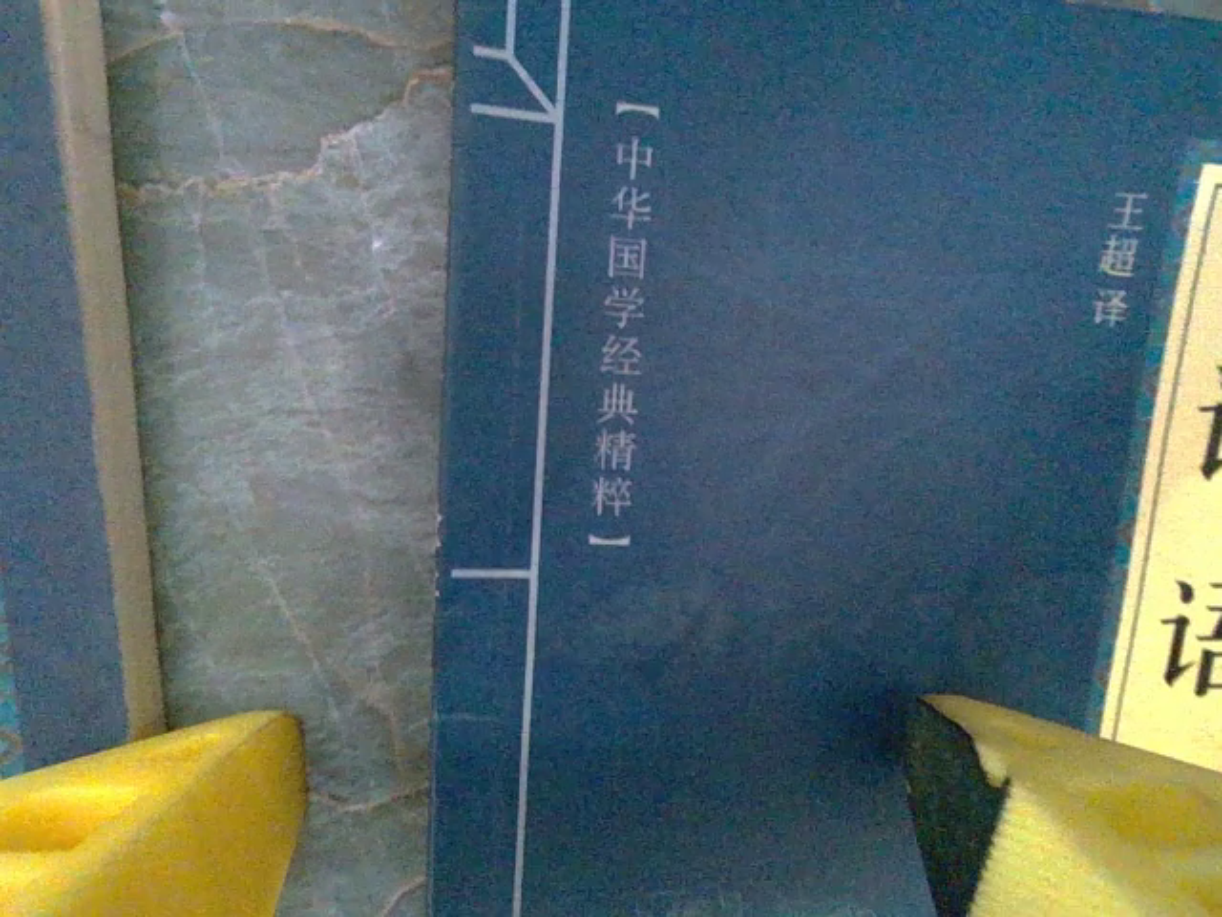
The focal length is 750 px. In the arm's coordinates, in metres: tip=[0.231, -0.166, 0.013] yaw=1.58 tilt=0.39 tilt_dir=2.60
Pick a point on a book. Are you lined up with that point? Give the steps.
Book: pixel (808, 272)
Spot straight below the gripper: (611, 738)
Gap right in the picture ~ 0.023 m
Gap up in the picture ~ 0.057 m
Picture right, in the arm's axes = (cos(yaw), sin(yaw)) = (cos(1.58), sin(1.58)) = (-0.009, 1.000)
Picture up, in the arm's axes = (-sin(yaw), cos(yaw)) = (-1.000, -0.009)
Move = gap right * picture right + gap up * picture up = 0.023 * (-0.009, 1.000) + 0.057 * (-1.000, -0.009) = (-0.057, 0.022) m
Goal = tip + move = (0.231, -0.166) + (-0.057, 0.022) = (0.174, -0.144) m
Length of the move = sqrt((-0.057)**2 + 0.022**2) = 0.061 m
Lined up (within 0.02 m)? 0.061 >= 0.02, so no
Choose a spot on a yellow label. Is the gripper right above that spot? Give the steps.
Yellow label: pixel (1165, 686)
Spot straight below the gripper: (611, 738)
Gap right in the picture ~ 0.075 m
Gap up in the picture ~ 0.002 m
Picture right, in the arm's axes = (cos(yaw), sin(yaw)) = (cos(1.58), sin(1.58)) = (-0.009, 1.000)
Picture up, in the arm's axes = (-sin(yaw), cos(yaw)) = (-1.000, -0.009)
Move = gap right * picture right + gap up * picture up = 0.075 * (-0.009, 1.000) + 0.002 * (-1.000, -0.009) = (-0.003, 0.075) m
Goal = tip + move = (0.231, -0.166) + (-0.003, 0.075) = (0.228, -0.091) m
Length of the move = sqrt((-0.003)**2 + 0.075**2) = 0.075 m
Lined up (within 0.02 m)? 0.075 >= 0.02, so no
